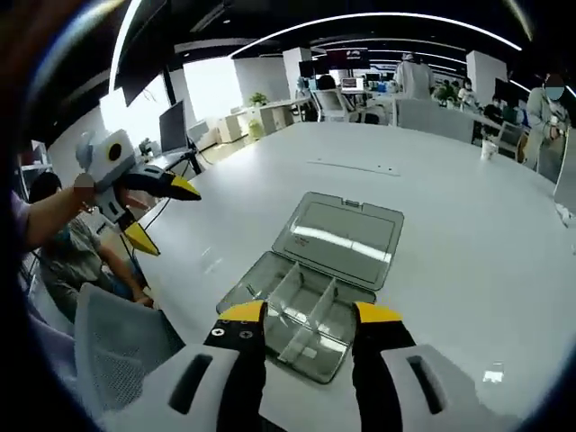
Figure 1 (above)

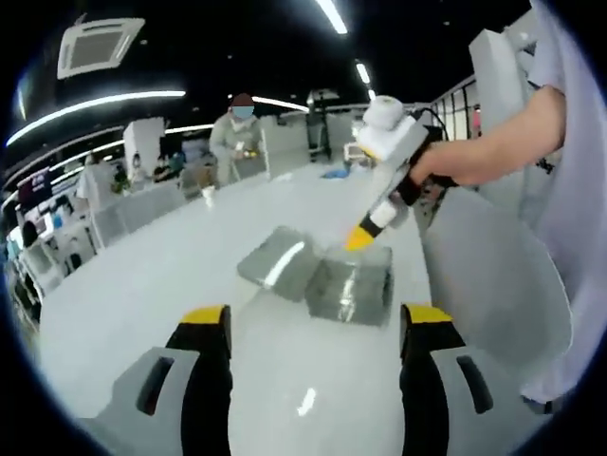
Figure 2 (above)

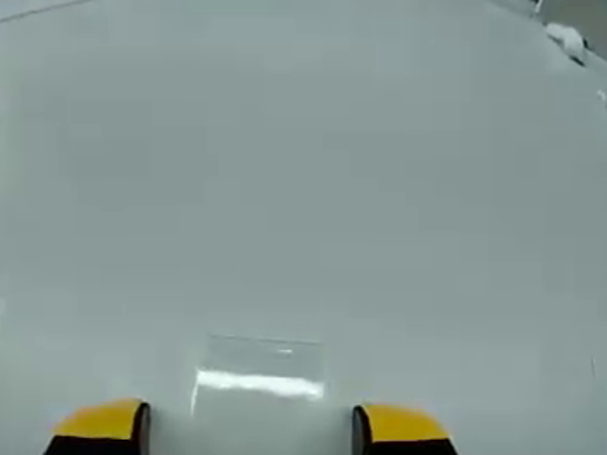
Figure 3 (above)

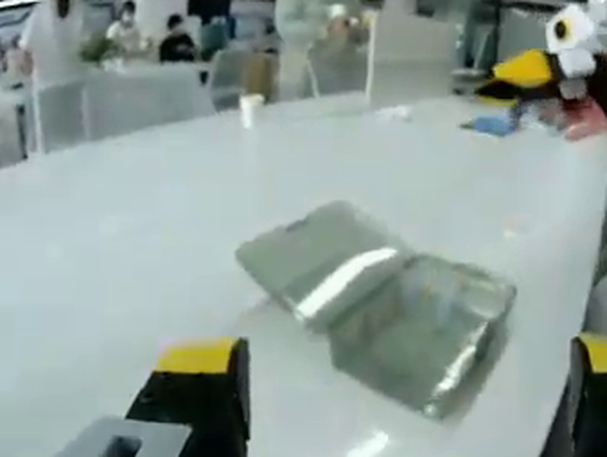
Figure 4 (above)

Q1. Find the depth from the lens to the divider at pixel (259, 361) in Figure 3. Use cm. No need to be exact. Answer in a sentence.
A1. It's about 13 centimetres away.

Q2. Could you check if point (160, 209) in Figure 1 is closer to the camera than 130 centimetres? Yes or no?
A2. Yes.

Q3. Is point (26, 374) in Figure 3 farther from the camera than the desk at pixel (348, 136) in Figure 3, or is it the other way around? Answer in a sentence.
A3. The desk at pixel (348, 136) in Figure 3 is the more distant one.

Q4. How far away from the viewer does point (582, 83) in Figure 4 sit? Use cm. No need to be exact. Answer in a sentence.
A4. Its depth is about 25 centimetres.

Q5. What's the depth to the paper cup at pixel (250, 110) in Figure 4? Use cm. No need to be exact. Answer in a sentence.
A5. That's 111 centimetres.

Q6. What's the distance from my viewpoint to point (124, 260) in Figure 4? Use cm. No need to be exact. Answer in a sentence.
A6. Its depth is about 48 centimetres.

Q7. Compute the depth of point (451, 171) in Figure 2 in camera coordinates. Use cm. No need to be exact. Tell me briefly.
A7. Somewhere near 17 centimetres.

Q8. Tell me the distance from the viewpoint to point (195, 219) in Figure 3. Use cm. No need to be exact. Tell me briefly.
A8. 16 centimetres from the camera.

